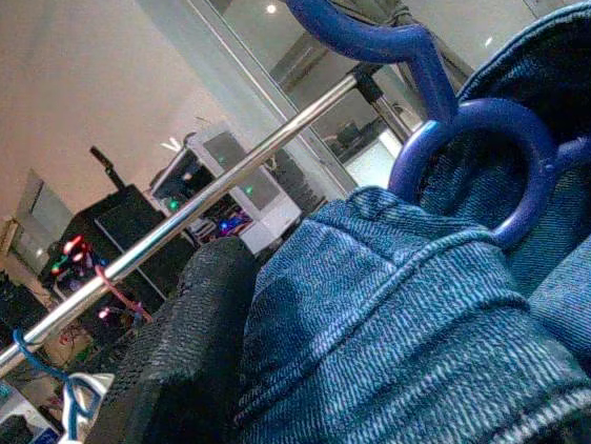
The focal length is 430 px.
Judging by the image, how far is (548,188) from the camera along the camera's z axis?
3.87 inches

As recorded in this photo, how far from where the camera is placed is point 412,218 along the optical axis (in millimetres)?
79

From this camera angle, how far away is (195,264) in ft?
0.270

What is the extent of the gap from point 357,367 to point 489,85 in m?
0.073

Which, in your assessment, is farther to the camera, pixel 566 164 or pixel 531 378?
pixel 566 164

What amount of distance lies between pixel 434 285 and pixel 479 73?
6.2 centimetres

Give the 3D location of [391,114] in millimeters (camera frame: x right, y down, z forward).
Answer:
(177, -199, 795)

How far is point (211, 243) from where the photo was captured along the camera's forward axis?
3.58 inches

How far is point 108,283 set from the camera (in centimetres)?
57.9

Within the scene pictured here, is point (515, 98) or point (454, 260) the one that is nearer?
point (454, 260)

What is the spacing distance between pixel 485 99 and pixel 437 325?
0.188 feet

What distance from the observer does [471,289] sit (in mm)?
61

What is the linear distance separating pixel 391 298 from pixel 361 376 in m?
0.013

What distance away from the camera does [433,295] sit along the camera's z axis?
6.4 centimetres

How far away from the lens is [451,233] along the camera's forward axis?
0.233 ft

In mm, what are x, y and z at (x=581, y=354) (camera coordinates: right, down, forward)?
(52, 24, 77)
